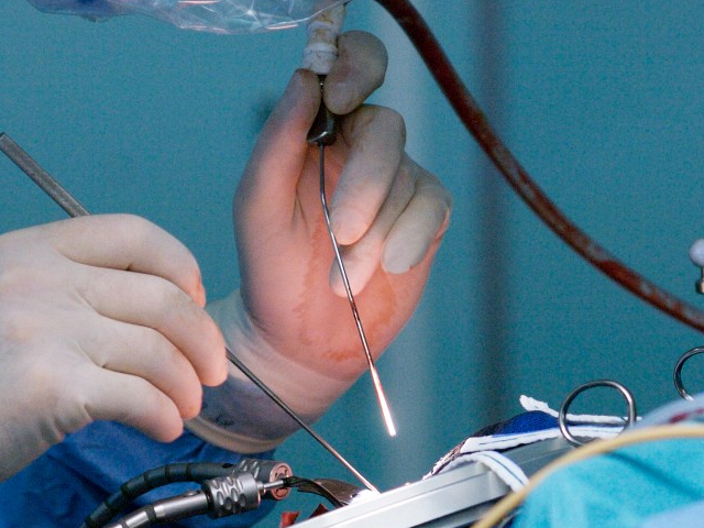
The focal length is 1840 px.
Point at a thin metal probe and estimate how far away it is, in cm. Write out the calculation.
Location: (83, 211)
Endpoints: (0, 135), (376, 488)
Apparent size = √((376 − 0)² + (488 − 135)²) = 516 px
Real size ≈ 21.1 cm
Distance = focal length × real size / apparent size = 1840 × 21.1 / 516 = 75.2 cm
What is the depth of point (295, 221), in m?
0.877
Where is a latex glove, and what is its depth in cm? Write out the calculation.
Location: (304, 262)
Endpoints: (261, 450), (383, 47)
Apparent size = √((383 − 261)² + (450 − 47)²) = 421 px
Real size ≈ 20.0 cm
Distance = focal length × real size / apparent size = 1840 × 20.0 / 421 = 87.4 cm
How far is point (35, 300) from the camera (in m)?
0.745
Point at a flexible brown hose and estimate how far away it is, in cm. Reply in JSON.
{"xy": [535, 189], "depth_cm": 94.8}
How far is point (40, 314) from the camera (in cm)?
74.0
